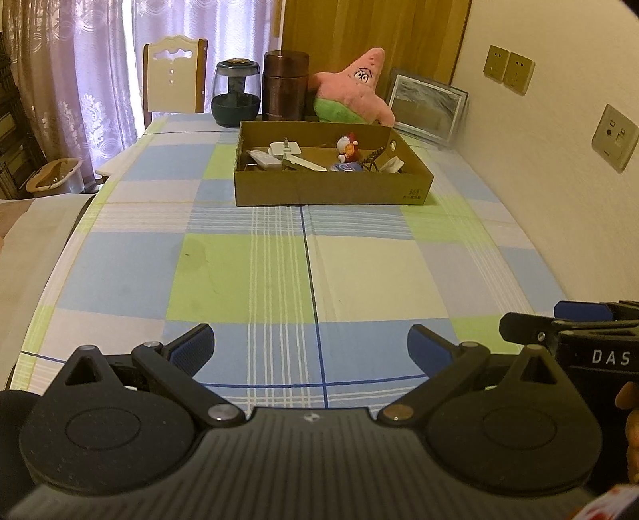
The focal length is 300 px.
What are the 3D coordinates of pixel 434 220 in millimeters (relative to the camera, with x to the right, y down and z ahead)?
(217, -59, 495)

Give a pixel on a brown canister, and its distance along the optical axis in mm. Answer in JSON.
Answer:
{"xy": [284, 86], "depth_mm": 615}

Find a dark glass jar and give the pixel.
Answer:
(236, 94)

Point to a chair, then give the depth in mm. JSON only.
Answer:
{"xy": [176, 78], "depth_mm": 1103}

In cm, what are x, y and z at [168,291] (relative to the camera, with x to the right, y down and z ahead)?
(-17.5, 4.5, 33.5)

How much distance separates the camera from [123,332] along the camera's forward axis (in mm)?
285

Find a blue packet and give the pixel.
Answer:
(348, 168)

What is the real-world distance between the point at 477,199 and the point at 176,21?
157.9 centimetres

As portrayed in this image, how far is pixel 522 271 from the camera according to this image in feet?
1.40

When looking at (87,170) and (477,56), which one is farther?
(87,170)

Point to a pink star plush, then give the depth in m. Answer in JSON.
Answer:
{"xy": [356, 90], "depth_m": 0.622}

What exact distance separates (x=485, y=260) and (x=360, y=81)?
0.51m

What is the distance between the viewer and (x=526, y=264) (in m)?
0.44

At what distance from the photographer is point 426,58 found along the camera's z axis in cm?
66.1

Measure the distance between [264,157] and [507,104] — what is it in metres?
0.56

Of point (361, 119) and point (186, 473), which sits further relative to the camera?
point (361, 119)

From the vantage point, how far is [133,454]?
4.0 cm

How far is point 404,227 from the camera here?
18.47 inches

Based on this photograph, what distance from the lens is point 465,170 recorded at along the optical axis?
0.66 m

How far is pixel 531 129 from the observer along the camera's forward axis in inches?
18.10

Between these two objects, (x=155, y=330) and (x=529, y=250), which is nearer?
(x=155, y=330)

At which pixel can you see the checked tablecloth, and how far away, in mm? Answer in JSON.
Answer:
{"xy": [248, 276], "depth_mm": 368}

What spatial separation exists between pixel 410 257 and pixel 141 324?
371mm
